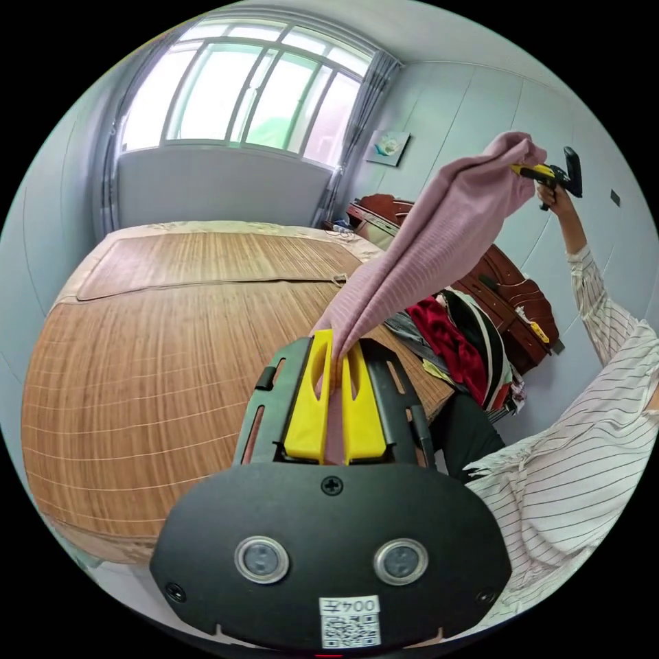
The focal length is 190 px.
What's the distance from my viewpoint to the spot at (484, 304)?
About 155.3cm.
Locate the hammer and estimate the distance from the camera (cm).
Hammer not visible.
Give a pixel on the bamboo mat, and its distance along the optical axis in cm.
(164, 329), 60.5cm
